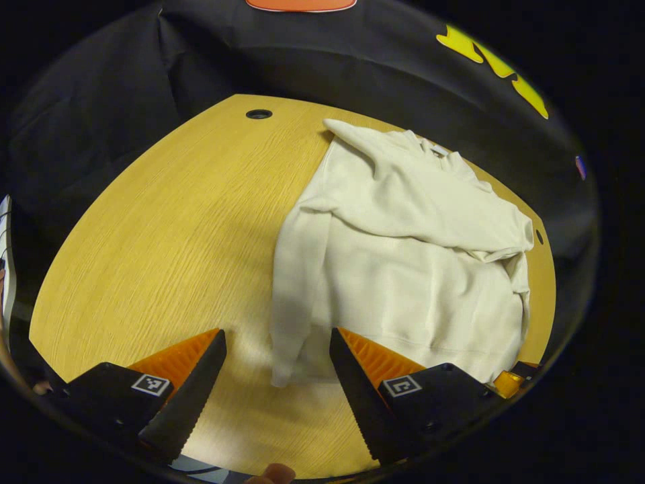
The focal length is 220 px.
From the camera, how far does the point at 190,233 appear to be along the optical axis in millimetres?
166

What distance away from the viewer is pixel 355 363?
0.319ft

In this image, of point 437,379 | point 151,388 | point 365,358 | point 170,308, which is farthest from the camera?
point 170,308

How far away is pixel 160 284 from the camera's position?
13.8 centimetres

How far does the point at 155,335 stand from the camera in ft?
0.38

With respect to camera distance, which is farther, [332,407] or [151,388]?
[332,407]

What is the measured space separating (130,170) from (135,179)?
0.04 metres

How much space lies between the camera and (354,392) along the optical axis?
0.09m

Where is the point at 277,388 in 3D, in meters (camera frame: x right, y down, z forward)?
(-0.027, 0.122, 0.121)

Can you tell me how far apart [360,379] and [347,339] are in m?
0.04

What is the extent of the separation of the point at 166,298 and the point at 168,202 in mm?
114

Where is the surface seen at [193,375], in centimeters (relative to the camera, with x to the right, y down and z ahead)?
(-5.6, 7.0, 6.7)

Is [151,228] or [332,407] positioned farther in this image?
[151,228]

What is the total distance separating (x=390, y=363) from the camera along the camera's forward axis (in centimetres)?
9.3

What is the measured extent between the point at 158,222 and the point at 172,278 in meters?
0.07

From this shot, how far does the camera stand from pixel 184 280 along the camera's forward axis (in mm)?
145

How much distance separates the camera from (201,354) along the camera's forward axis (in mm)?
87

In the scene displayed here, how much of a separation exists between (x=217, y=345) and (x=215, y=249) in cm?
9.3

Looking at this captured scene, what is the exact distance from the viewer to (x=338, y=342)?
0.409ft

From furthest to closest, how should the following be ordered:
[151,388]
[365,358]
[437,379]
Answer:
[365,358] > [437,379] > [151,388]

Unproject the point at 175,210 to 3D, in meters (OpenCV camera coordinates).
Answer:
(-0.142, -0.037, 0.173)

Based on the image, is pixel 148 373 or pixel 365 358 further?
pixel 365 358

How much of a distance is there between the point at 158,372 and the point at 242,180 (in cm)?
20.6
